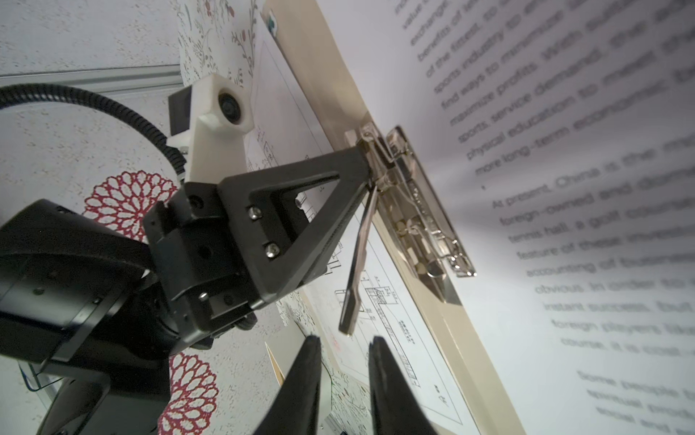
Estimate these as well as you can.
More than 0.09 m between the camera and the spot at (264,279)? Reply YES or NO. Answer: YES
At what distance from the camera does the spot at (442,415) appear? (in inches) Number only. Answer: 6.8
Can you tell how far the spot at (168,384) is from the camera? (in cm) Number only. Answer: 16.1
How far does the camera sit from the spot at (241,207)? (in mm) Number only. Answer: 126
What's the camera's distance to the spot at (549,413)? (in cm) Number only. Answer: 10.4
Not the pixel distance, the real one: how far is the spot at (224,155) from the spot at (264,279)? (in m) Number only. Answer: 0.088
